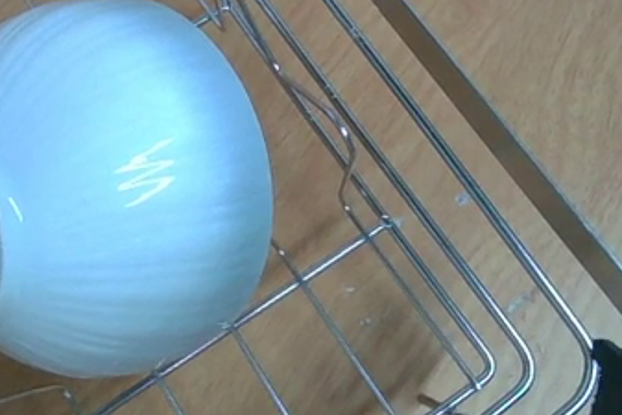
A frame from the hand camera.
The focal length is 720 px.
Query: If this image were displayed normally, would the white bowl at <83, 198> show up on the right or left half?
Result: Left.
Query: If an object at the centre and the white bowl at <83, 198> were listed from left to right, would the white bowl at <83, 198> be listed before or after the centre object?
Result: Before.
